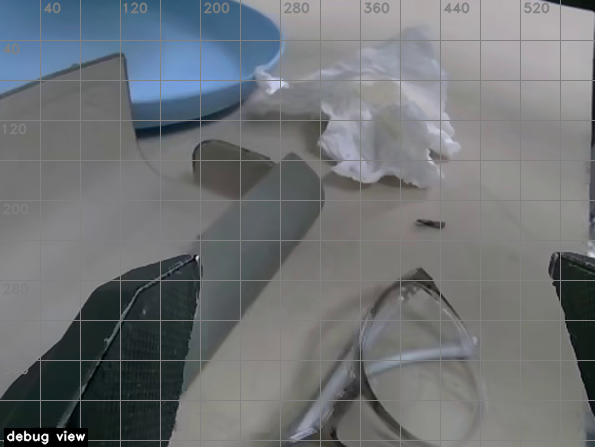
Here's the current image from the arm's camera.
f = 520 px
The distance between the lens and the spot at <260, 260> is 152mm.
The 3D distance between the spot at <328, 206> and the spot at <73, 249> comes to 96mm.
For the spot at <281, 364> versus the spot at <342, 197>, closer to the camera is the spot at <281, 364>.
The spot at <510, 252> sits 195mm from the camera.
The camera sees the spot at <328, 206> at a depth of 211mm.
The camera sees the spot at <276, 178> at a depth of 164mm.
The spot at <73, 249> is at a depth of 167mm.
